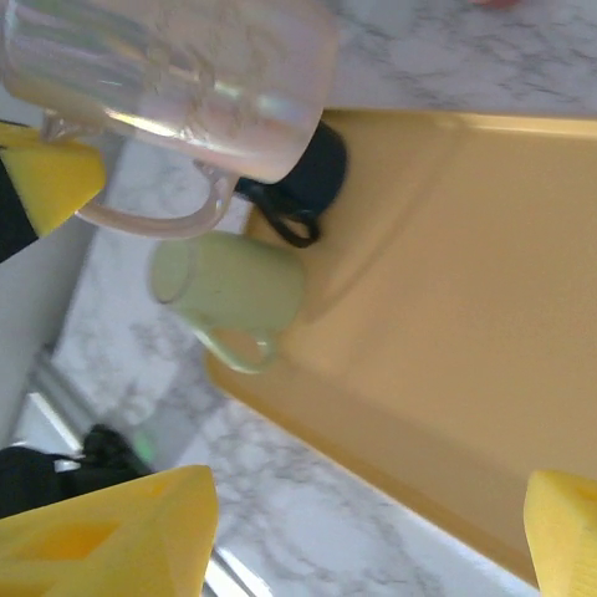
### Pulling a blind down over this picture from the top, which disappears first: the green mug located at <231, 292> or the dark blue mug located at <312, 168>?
the dark blue mug

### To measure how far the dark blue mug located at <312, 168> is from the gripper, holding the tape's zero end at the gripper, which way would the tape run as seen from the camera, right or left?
left

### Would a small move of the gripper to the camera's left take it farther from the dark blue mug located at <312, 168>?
no

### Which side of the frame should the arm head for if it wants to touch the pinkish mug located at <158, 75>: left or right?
left

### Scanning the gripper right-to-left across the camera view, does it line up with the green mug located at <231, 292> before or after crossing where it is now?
after

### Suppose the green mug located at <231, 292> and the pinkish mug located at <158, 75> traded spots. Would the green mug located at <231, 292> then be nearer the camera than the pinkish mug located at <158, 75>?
yes

